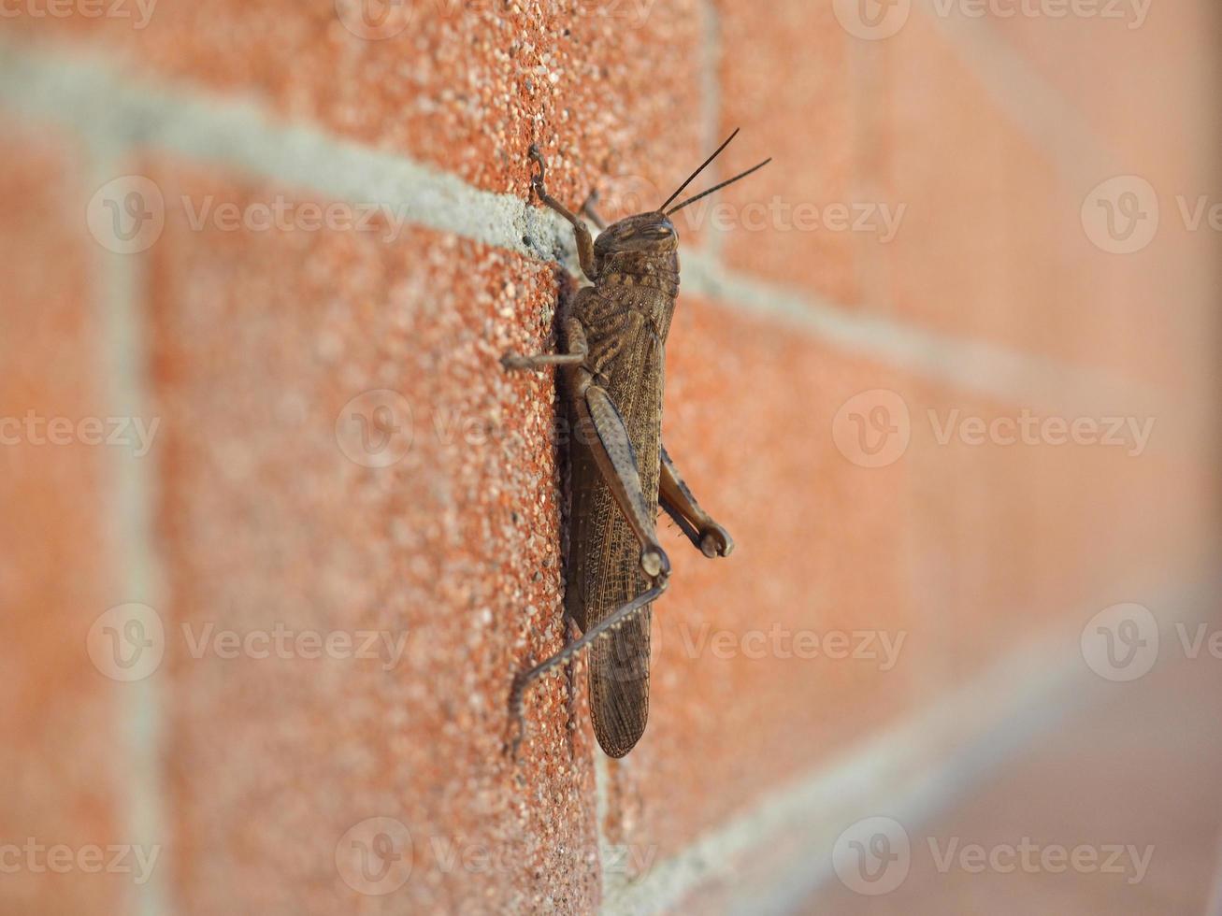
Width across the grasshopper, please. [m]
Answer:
Around 0.010 meters.
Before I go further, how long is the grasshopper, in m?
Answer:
Around 0.054 meters.
